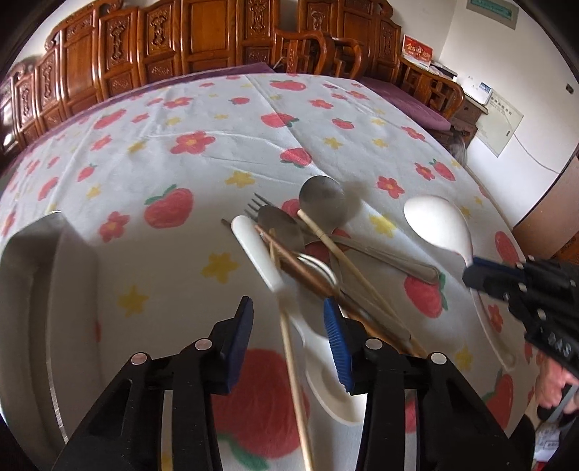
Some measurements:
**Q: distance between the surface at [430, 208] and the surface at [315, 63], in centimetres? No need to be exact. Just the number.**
74

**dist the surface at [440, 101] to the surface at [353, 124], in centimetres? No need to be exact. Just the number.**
107

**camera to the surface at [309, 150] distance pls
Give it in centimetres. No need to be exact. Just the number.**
24

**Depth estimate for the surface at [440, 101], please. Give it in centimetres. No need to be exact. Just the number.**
81

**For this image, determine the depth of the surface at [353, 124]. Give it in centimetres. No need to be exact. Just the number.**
31

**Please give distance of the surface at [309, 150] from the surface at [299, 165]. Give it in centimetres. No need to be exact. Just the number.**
4

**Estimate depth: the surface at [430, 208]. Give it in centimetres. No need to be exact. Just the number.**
13

